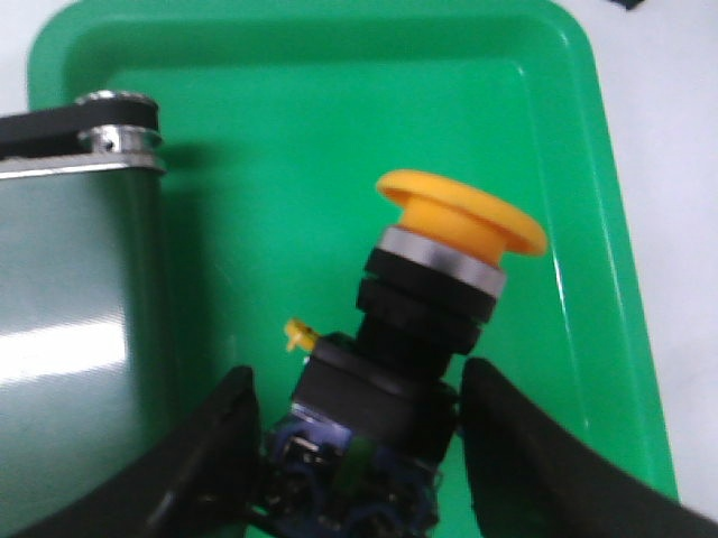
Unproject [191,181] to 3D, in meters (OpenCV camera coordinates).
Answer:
(-0.075, -0.034, 0.254)

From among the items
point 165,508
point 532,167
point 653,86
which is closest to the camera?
point 165,508

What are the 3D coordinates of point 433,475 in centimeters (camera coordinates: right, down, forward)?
(1.5, 4.3, 10.8)

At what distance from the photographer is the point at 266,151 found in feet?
0.873

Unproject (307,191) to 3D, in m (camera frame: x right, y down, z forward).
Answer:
(-0.023, -0.032, 0.269)

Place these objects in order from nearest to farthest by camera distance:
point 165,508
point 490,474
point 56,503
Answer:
point 165,508
point 490,474
point 56,503

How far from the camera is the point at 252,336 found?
252 millimetres

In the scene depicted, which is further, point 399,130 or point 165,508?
point 399,130

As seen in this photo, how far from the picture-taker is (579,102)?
281 millimetres

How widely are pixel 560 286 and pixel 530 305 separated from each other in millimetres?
20

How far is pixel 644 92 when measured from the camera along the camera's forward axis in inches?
12.89

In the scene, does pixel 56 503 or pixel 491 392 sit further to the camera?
pixel 56 503

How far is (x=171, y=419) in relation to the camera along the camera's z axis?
0.186 m

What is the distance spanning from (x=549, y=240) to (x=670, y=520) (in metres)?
0.250

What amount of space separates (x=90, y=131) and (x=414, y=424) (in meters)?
0.152

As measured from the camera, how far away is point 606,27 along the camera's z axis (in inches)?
12.88

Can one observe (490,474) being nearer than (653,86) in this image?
Yes

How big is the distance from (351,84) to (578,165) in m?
0.123

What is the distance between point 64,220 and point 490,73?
8.90 inches

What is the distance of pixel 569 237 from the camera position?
28.9cm

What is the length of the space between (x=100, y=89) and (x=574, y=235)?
0.775 ft

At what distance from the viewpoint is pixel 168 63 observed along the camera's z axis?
0.254m

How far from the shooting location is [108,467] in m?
0.177
